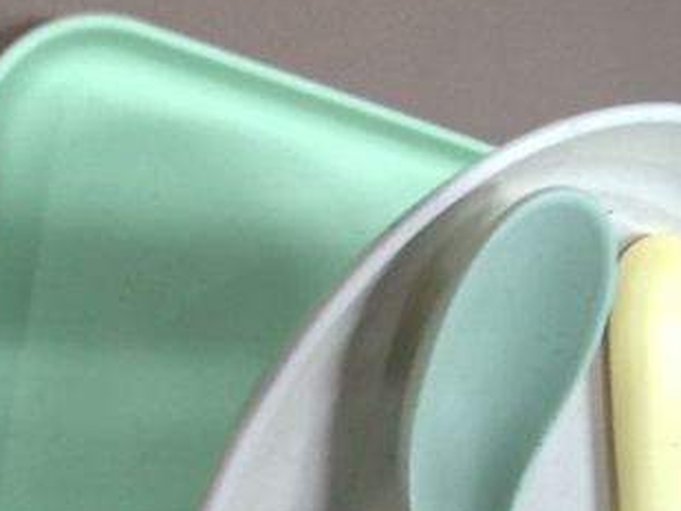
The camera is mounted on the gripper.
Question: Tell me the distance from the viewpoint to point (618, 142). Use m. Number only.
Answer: 0.153

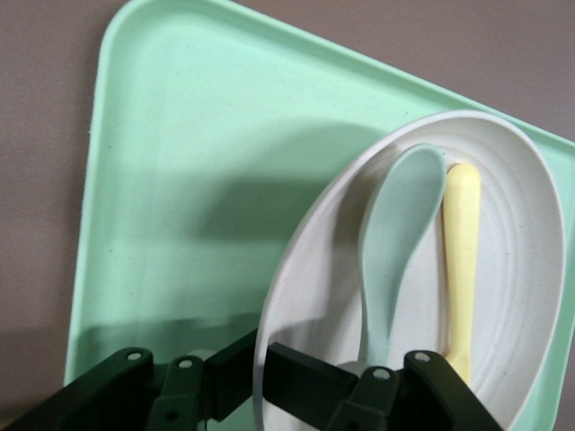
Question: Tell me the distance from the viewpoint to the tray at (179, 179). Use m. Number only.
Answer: 0.143

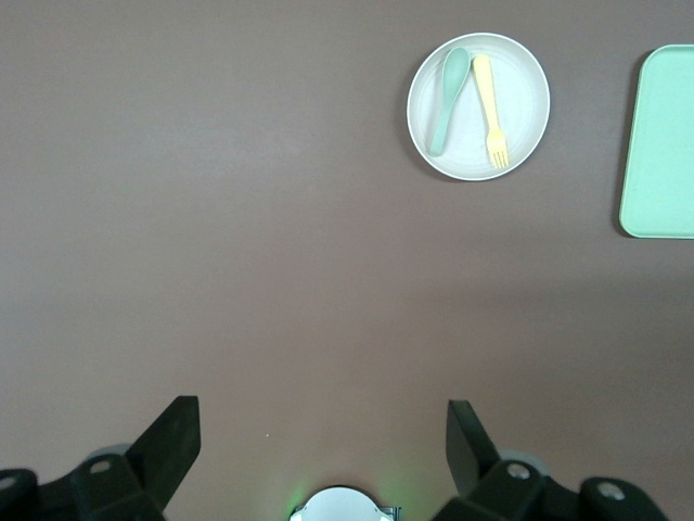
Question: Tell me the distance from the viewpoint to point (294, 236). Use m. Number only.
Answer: 0.659

